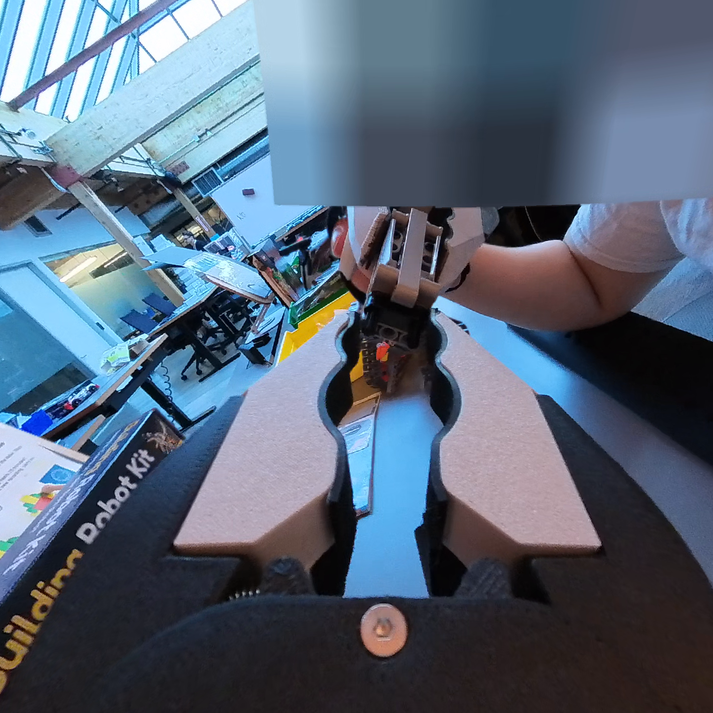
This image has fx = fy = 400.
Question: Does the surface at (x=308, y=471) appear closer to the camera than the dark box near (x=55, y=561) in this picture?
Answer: yes

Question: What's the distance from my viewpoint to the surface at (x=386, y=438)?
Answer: roughly 553 millimeters

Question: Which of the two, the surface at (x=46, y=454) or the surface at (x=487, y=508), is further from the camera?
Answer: the surface at (x=46, y=454)

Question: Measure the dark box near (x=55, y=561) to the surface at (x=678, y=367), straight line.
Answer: roughly 510 millimeters

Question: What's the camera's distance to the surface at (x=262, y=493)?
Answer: roughly 74 millimeters

